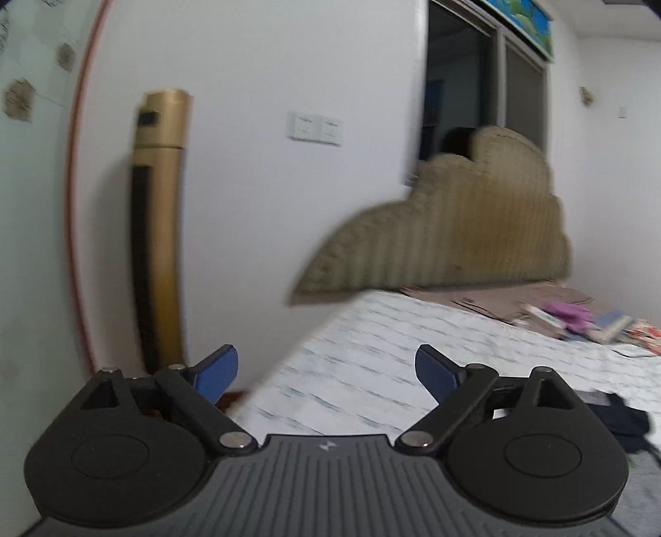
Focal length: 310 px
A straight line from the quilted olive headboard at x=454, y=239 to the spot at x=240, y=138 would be 884 millimeters long.
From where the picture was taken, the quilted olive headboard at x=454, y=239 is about 1174 millimeters away.
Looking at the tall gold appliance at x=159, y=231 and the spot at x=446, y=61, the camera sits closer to the tall gold appliance at x=159, y=231.
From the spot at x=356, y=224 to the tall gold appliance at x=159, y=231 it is 607 millimeters.
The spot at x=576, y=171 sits 1585 millimeters from the camera.
